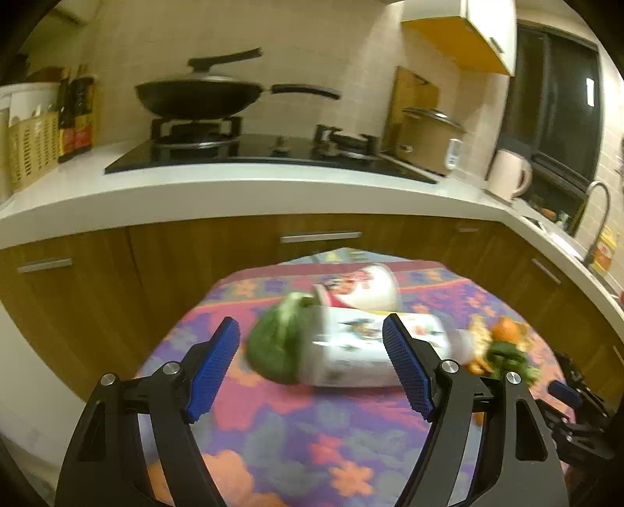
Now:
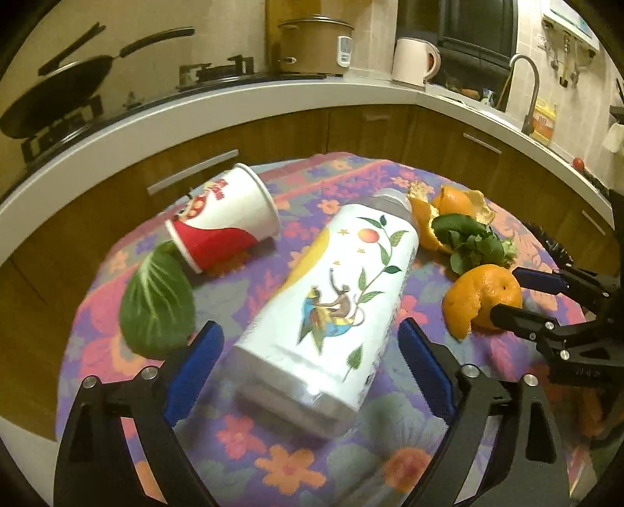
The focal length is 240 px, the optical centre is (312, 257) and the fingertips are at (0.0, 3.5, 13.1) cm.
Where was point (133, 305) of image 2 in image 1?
[262, 332]
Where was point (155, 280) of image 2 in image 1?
[293, 324]
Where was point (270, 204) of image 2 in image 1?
[396, 304]
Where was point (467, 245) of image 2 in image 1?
[505, 365]
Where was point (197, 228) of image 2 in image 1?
[344, 303]
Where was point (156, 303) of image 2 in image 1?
[287, 341]
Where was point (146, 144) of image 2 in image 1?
[294, 202]
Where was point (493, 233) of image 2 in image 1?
[526, 360]
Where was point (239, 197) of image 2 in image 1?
[379, 292]
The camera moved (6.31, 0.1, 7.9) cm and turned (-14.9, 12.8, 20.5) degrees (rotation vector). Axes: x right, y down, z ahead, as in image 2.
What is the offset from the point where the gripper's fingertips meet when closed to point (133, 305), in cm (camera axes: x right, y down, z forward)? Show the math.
Same point in image 1: (262, 332)
Lens distortion: too large to triangulate
Depth by eye ≈ 14.3 cm
Right of the camera ≈ -13.7 cm
Down from the camera ≈ 3.6 cm
From the fingertips = (right, down, depth) - fingertips = (-13.7, 3.6, 14.3) - (0.0, 3.5, 13.1) = (-13.7, 0.1, 1.2) cm
Between the fingers? no
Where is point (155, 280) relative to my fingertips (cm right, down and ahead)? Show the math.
Same point in image 1: (293, 324)
Lens distortion: too large to triangulate
Depth by eye ≈ 15.4 cm
Right of the camera ≈ -11.9 cm
Down from the camera ≈ 1.8 cm
From the fingertips = (right, down, depth) - fingertips = (-11.9, 1.8, 15.4) - (0.0, 3.5, 13.1) = (-11.9, -1.7, 2.3) cm
Between the fingers? no
